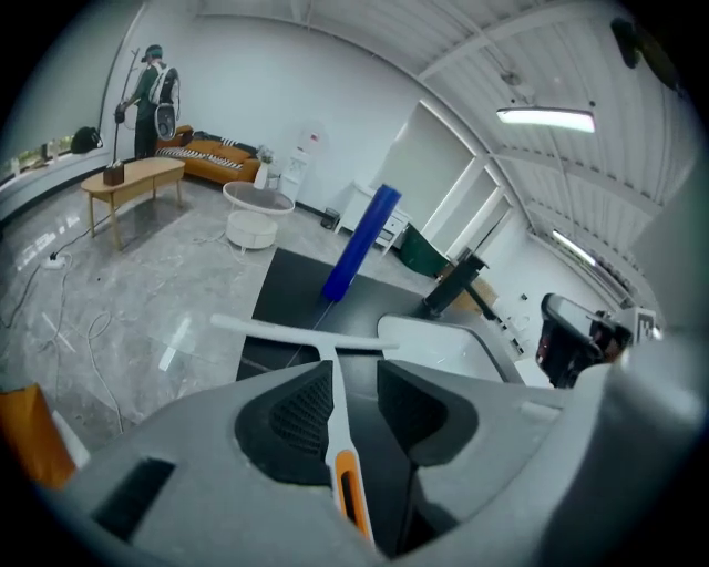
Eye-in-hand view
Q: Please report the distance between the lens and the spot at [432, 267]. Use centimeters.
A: Around 311 cm.
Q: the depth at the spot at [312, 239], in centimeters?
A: Around 206 cm.
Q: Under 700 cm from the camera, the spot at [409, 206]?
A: Yes.
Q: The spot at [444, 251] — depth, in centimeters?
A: Around 381 cm.
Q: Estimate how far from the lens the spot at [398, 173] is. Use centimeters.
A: Around 259 cm.
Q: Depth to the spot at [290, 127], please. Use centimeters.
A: Around 189 cm.
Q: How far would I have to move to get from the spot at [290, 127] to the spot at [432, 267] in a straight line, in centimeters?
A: Around 342 cm.
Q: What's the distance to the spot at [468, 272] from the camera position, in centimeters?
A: Around 35 cm.
